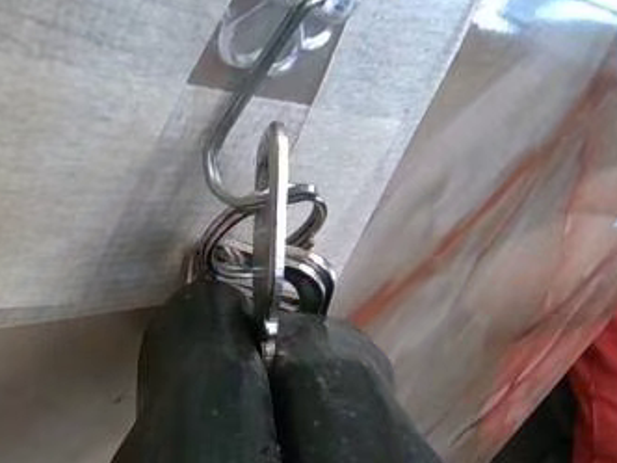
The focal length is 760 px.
<question>Depth estimate for point (316, 164), please. Reply in plain English.</question>
<answer>Roughly 113 mm from the viewpoint.</answer>
<question>Locate a small metal hook and estimate the distance from the camera (millimetres).</question>
<answer>(212, 149), 92 mm</answer>
